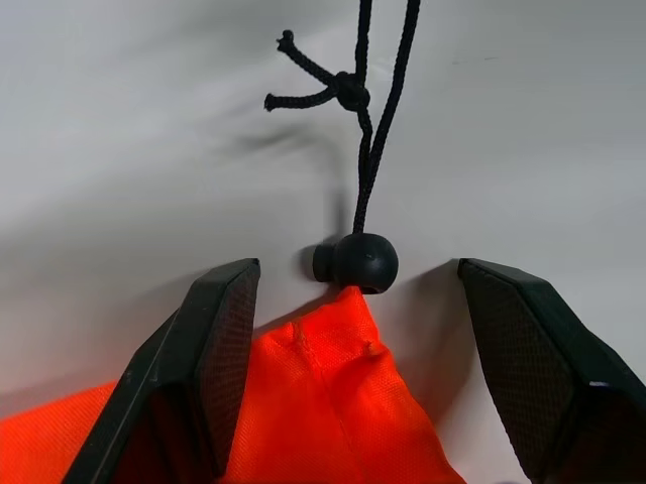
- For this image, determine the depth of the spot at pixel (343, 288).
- 9.6 centimeters.
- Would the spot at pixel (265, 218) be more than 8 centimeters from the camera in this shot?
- Yep.
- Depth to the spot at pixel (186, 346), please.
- 6.3 centimeters.
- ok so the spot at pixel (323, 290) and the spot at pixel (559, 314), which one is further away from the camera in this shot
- The spot at pixel (323, 290).
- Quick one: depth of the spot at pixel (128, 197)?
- 10.7 centimeters.
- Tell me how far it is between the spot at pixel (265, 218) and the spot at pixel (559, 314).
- 6.9 centimeters.
